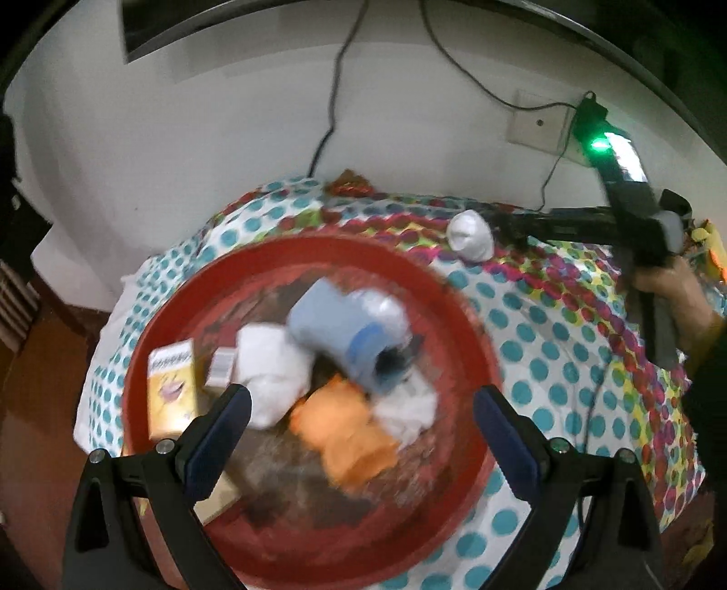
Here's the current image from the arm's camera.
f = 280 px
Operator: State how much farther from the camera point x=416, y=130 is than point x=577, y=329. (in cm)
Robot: 7.3 centimetres
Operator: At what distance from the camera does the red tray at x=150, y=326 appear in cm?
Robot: 21.9 centimetres
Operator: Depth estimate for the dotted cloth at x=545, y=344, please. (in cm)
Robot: 24.7 centimetres
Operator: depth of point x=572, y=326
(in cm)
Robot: 25.8 centimetres
